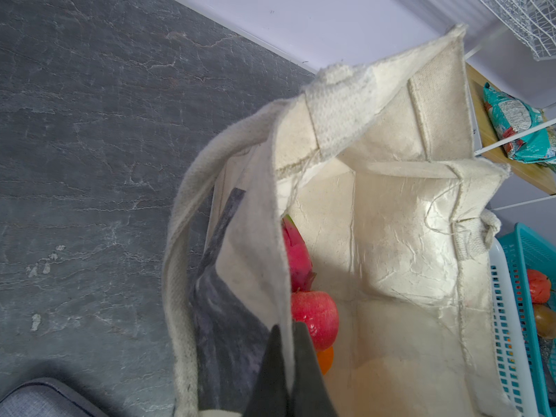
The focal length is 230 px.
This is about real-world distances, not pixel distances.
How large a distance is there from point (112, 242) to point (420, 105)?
1.105 feet

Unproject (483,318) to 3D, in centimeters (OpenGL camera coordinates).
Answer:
(23.0, -11.5, -25.7)

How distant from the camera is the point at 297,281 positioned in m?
0.277

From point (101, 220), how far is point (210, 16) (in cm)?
38.3

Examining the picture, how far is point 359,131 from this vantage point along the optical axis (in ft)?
0.328

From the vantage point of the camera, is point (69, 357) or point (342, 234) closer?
point (69, 357)

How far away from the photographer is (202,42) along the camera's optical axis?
1.333ft

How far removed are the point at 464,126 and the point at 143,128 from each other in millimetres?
364

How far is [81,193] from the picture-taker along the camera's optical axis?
27.9 cm

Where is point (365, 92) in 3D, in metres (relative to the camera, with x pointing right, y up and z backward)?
(0.036, 0.044, -0.094)

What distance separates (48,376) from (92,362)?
0.033 meters

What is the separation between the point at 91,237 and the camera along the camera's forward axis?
0.272 m

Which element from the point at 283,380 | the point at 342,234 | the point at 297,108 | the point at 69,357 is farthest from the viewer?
the point at 342,234

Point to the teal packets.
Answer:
[520,126]

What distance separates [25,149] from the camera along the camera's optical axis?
0.881 ft

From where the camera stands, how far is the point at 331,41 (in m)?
0.477

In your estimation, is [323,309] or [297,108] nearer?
[297,108]

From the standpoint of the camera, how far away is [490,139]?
1.345 ft
